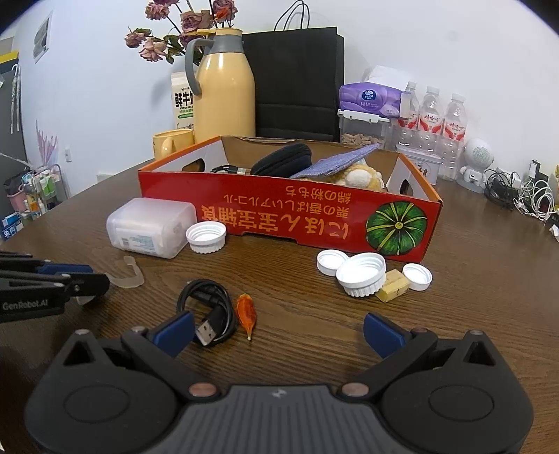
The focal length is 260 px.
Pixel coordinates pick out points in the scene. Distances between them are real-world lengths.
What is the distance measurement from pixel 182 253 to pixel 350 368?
190mm

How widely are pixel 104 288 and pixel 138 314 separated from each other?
0.121 ft

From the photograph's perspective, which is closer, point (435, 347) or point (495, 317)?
point (435, 347)

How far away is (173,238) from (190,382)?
0.658ft

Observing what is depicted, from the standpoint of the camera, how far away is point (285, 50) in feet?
1.54

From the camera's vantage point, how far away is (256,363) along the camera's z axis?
0.503 feet

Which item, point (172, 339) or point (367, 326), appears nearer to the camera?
point (172, 339)

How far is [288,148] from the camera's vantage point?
0.26m

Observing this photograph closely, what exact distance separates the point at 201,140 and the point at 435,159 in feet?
1.65

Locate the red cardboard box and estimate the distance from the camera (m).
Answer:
(290, 218), 0.248 m

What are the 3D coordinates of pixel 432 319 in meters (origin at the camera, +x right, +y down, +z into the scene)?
(0.124, 0.055, 0.180)

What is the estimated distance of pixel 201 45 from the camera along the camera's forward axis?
381 millimetres

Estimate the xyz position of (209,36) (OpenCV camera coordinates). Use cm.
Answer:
(-14.8, -45.0, 38.9)

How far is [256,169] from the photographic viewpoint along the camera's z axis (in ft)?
0.88

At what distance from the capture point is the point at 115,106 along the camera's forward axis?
839 millimetres

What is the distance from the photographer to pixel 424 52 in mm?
420

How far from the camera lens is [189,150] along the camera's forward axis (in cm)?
35.4

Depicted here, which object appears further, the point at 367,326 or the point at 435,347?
the point at 367,326
